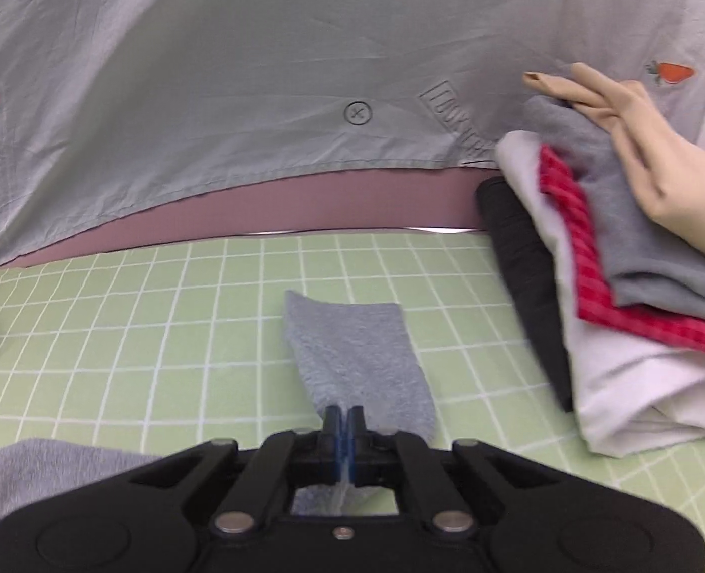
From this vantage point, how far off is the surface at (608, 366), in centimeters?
It's roughly 19.2 centimeters from the lens.

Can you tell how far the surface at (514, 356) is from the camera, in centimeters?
The surface at (514, 356) sits about 27.5 centimeters away.

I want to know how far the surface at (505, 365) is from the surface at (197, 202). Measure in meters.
Roughly 0.336 meters in a straight line.

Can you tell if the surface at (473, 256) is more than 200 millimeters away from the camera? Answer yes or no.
Yes.

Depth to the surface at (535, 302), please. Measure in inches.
About 11.3 inches.

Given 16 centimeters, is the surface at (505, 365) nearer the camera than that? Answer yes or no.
No.

